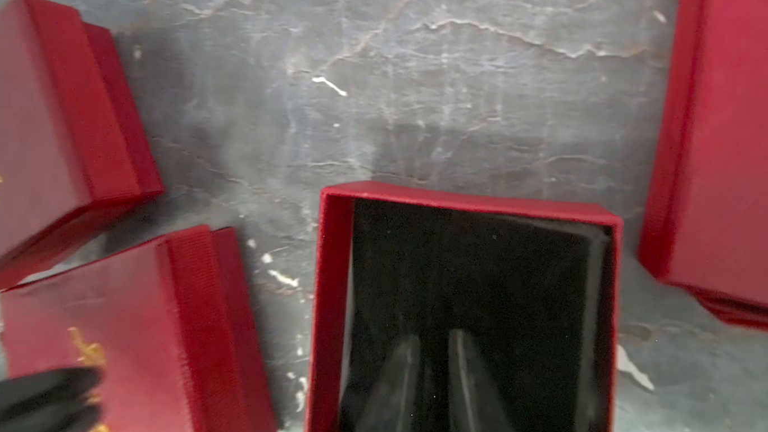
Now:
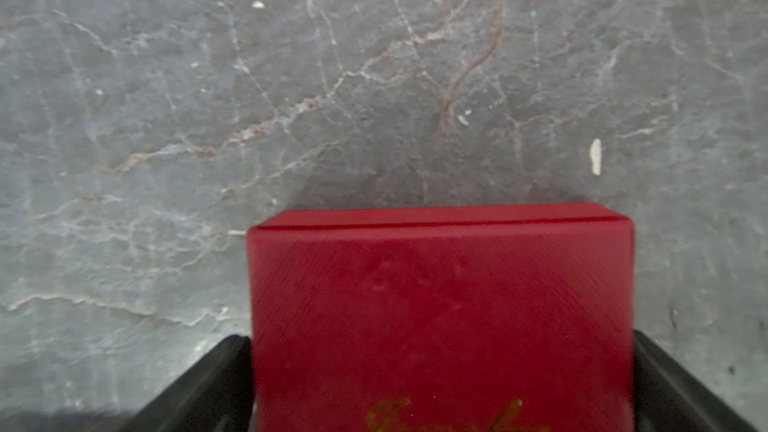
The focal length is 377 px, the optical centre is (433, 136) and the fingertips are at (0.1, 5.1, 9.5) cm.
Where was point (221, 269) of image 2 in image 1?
[608, 13]
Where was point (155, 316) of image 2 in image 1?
[543, 46]
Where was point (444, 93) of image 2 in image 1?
out of view
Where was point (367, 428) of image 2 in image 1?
out of view
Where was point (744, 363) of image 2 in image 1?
out of view
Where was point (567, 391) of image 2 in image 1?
out of view
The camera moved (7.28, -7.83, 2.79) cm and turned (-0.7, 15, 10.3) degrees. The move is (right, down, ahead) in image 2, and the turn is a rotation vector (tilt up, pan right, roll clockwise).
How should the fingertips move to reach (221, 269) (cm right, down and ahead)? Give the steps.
Same point in image 1: (608, 13)
Lens distortion: small
Corrected for the turn = (608, 13) rotated by (0.7, -15, -10.3) degrees = (477, -2)
Parallax in y = -2 − 269 = -271 px
Pixels from centre = -2 − 136 = -138 px
Depth = (focal length × move down − pixels from centre × move ahead) ÷ parallax = (377 × (-7.83) − (-138) × 2.79) ÷ (-271) = (-2951.91 − (-385.02)) ÷ (-271) = -2566.89 ÷ (-271) = 9.5 cm
Right of the camera ≈ -5.3 cm
Down from the camera ≈ 3.1 cm
From the fingertips = (right, down, depth) − fingertips = (-5.3, 3.1, 9.5) − (0.1, 5.1, 9.5) = (-5.4, -2.0, 0.0) cm
Is that point where the fingertips would close? no
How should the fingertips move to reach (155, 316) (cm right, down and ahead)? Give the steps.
Same point in image 1: (543, 46)
Lens distortion: small
Corrected for the turn = (543, 46) rotated by (0.7, -15, -10.3) degrees = (425, 35)
Parallax in y = 35 − 316 = -281 px
Pixels from centre = 35 − 136 = -101 px
Depth = (focal length × move down − pixels from centre × move ahead) ÷ parallax = (377 × (-7.83) − (-101) × 2.79) ÷ (-281) = (-2951.91 − (-281.79)) ÷ (-281) = -2670.12 ÷ (-281) = 9.5 cm
Right of the camera ≈ -7.0 cm
Down from the camera ≈ 4.2 cm
From the fingertips = (right, down, depth) − fingertips = (-7.0, 4.2, 9.5) − (0.1, 5.1, 9.5) = (-7.1, -0.9, 0.0) cm
Is that point where the fingertips would close? no
